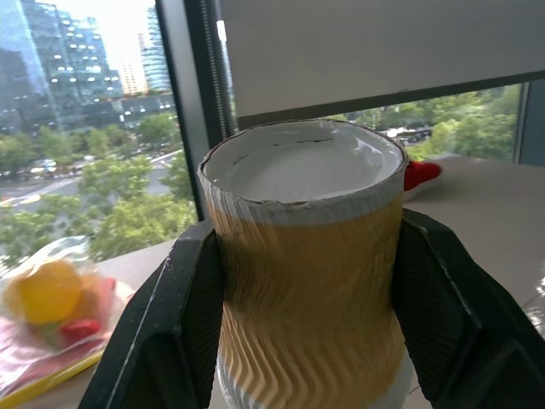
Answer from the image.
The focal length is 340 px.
**Question:** In the actual world, the spot at pixel (86, 354) is how far from the spot at pixel (315, 337), in cm?
**Answer:** 32.0 centimeters

**Question:** Do you think the spot at pixel (392, 375) or the spot at pixel (86, 354) is closer to the camera?
**Answer:** the spot at pixel (392, 375)

**Question:** Distance of the spot at pixel (495, 302) from the lens, in cm?
**Answer:** 6.0 centimeters

**Question:** What's the distance from my viewpoint to the spot at pixel (349, 233), in cm?
**Answer:** 7.0 centimeters

**Question:** How far away does the spot at pixel (315, 337) sit from the point where this was shot, in cm?
**Answer:** 7.9 centimeters

**Question:** i need the depth for the spot at pixel (362, 204)
Report lengths in cm.
**Answer:** 7.0 centimeters

**Question:** So how far away from us is the spot at pixel (332, 312) in this picture, in cm?
**Answer:** 7.7 centimeters

